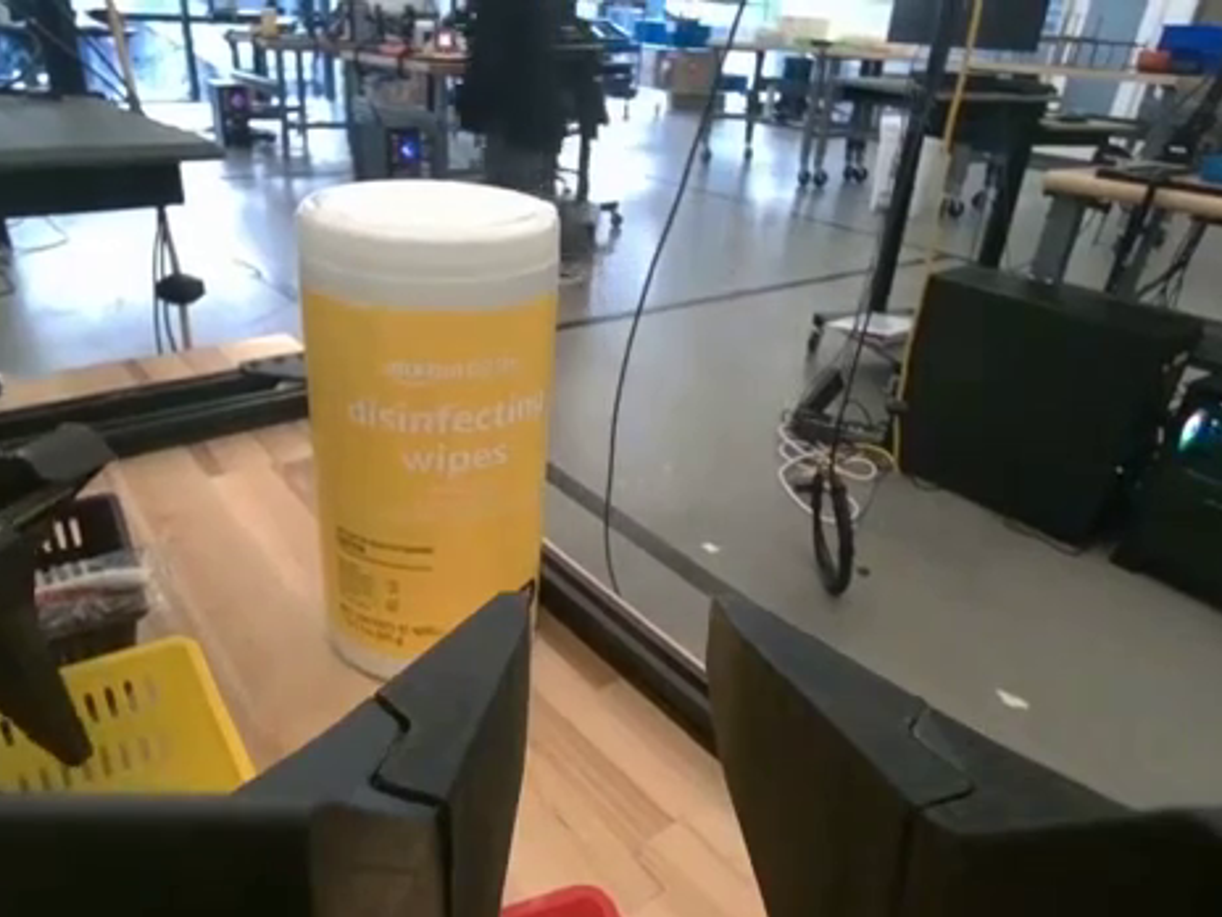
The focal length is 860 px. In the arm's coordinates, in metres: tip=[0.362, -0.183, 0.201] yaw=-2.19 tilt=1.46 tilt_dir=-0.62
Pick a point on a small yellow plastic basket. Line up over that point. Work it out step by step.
Small yellow plastic basket: pixel (143, 689)
Going straight down, the gripper lands: below the image
Gap right in the image ~ -0.167 m
Gap up in the image ~ 0.173 m
Image right, in the arm's axes = (cos(yaw), sin(yaw)) = (cos(-2.19), sin(-2.19)) = (-0.580, -0.814)
Image up, in the arm's axes = (-sin(yaw), cos(yaw)) = (0.814, -0.580)
Move = gap right * image right + gap up * image up = -0.167 * (-0.580, -0.814) + 0.173 * (0.814, -0.580) = (0.238, 0.036) m
New position = tip + move = (0.362, -0.183) + (0.238, 0.036) = (0.600, -0.147) m
Distance to move = sqrt(0.238**2 + 0.036**2) = 0.241 m
Lined up already (within 0.02 m)? 0.241 >= 0.02, so no
